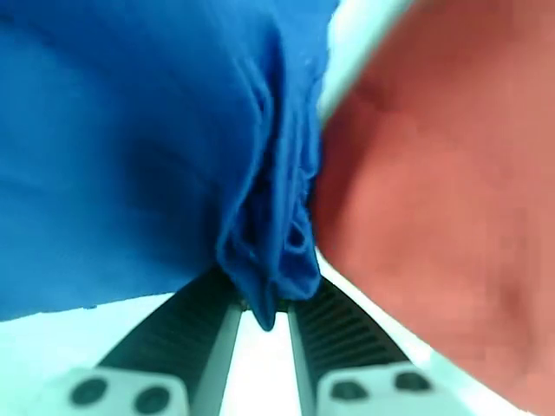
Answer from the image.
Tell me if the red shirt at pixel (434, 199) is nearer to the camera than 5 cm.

no

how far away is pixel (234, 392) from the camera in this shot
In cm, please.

It's roughly 20.0 cm from the lens.

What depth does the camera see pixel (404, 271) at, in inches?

The camera is 3.7 in from pixel (404, 271).

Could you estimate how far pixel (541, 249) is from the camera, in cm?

The camera is 8.8 cm from pixel (541, 249).

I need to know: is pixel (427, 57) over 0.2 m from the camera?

no

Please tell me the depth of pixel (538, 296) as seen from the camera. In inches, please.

Roughly 3.6 in from the viewpoint.

